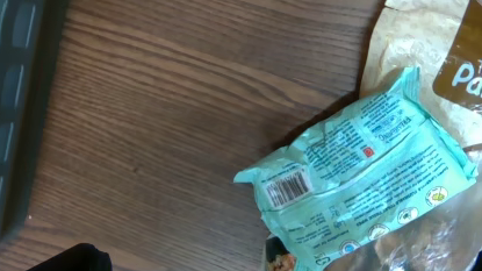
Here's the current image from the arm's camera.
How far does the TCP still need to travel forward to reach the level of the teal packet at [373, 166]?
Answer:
I'd say 11.4cm.
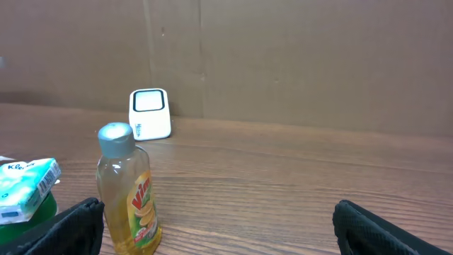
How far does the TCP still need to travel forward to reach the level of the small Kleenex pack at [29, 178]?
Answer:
I'd say 11.6cm.
